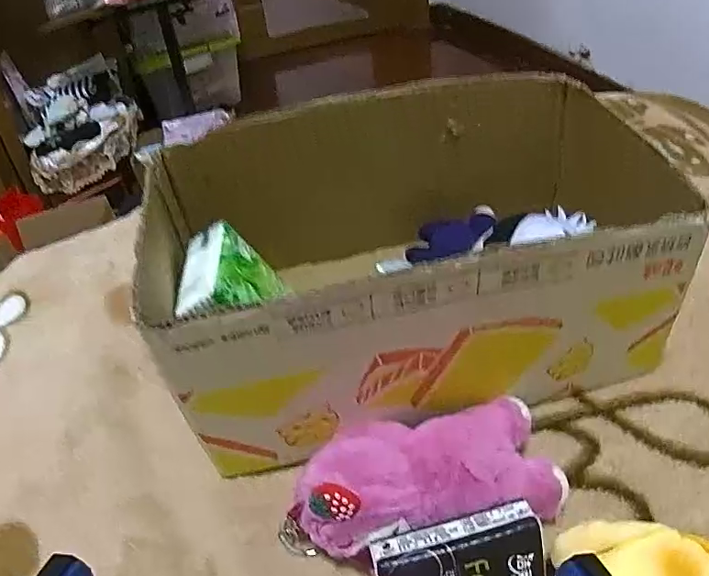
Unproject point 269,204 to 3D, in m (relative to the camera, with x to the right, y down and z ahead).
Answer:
(-0.049, -0.050, 0.326)

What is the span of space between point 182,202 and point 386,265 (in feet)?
0.41

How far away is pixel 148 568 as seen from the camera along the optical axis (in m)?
0.23

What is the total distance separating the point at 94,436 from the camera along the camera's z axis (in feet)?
0.94

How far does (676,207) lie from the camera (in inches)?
9.42

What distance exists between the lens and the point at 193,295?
0.806 feet

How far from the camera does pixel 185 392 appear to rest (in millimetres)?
211

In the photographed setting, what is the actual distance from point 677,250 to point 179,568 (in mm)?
265

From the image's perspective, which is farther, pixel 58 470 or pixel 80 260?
pixel 80 260

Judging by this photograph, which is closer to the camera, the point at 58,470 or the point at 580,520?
the point at 580,520

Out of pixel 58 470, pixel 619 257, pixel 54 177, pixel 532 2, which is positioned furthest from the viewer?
pixel 532 2

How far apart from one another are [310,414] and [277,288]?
74 millimetres

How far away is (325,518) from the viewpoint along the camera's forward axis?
0.670 feet

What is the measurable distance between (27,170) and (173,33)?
18.18 inches

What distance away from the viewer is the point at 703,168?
43.8cm

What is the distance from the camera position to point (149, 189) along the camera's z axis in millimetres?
259

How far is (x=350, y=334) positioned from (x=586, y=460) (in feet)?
0.45

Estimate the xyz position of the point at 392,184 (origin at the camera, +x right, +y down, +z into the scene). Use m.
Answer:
(0.023, -0.063, 0.338)

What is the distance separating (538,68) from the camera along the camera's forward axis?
1.72 metres

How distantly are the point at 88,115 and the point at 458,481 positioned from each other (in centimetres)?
124.0

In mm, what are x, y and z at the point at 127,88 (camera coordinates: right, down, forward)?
(-597, -569, 1397)

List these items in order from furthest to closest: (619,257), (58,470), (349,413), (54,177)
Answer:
(54,177) > (58,470) > (349,413) > (619,257)

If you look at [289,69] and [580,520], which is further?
[289,69]
